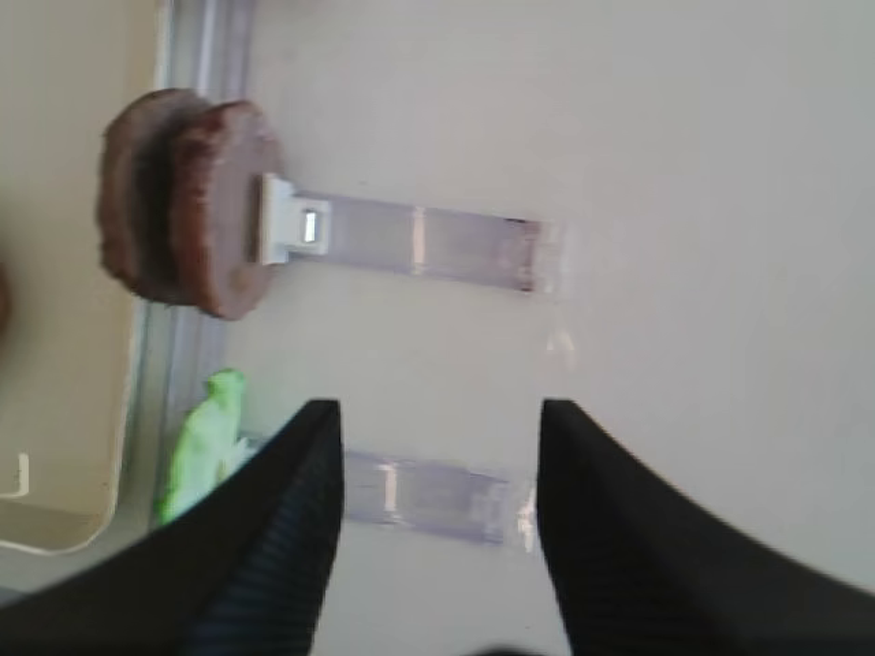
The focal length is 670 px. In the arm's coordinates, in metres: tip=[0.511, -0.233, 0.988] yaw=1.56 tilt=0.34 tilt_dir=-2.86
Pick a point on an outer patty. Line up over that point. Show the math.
Outer patty: at (138, 140)
Where the gripper would land: (479, 337)
Offset right in the picture ≈ -0.120 m
Offset up in the picture ≈ 0.079 m
Picture right, in the arm's axes = (cos(yaw), sin(yaw)) = (cos(1.56), sin(1.56)) = (0.011, 1.000)
Picture up, in the arm's axes = (-sin(yaw), cos(yaw)) = (-1.000, 0.011)
Move = offset right * picture right + offset up * picture up = -0.120 * (0.011, 1.000) + 0.079 * (-1.000, 0.011) = (-0.080, -0.119) m
Target = tip + move = (0.511, -0.233) + (-0.080, -0.119) = (0.431, -0.352) m
Length of the move = sqrt((-0.080)^2 + (-0.119)^2) = 0.143 m
Already lined up (within 0.02 m)? 0.143 >= 0.02, so no
